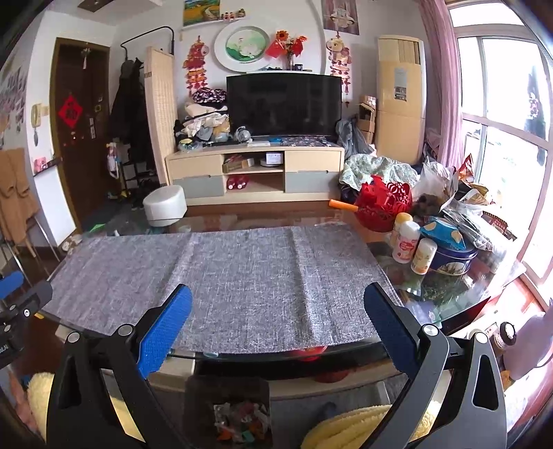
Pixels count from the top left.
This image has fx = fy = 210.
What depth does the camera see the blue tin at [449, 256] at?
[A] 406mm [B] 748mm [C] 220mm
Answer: [A]
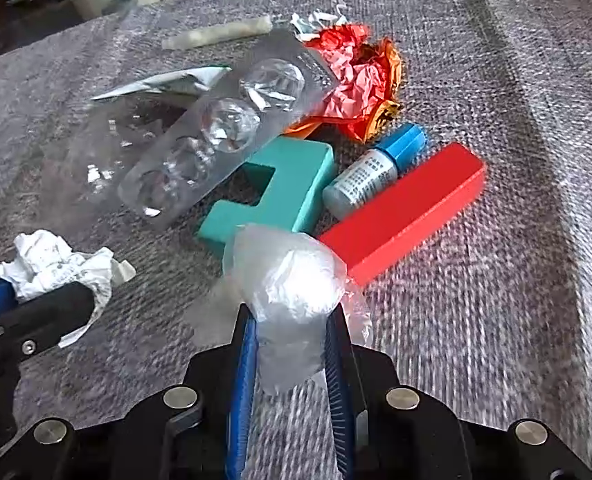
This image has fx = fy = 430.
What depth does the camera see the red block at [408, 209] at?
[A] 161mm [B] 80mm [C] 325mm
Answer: [A]
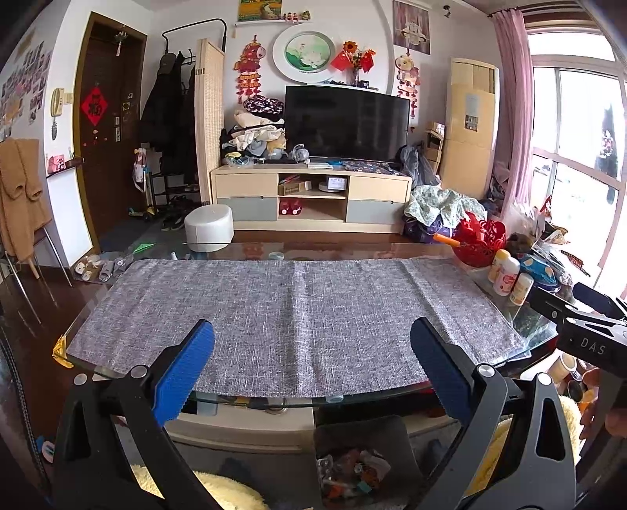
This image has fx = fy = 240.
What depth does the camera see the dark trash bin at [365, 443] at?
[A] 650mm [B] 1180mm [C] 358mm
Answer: [C]
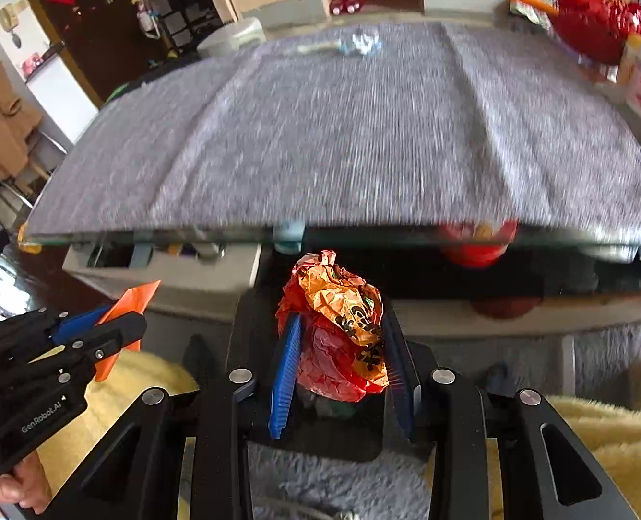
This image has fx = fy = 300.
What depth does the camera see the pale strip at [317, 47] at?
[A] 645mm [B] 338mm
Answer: [B]
